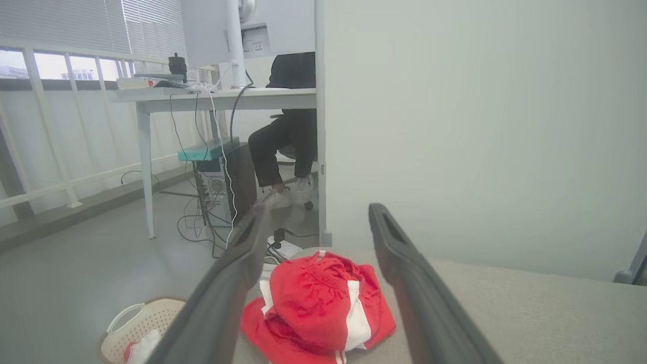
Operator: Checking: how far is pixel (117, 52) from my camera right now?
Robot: 207cm
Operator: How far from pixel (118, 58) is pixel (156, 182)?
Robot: 110cm
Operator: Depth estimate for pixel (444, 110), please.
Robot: 73cm
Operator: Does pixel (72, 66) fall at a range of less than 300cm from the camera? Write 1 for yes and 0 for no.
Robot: 1
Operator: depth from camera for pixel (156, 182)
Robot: 234cm
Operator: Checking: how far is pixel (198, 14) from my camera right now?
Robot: 112cm
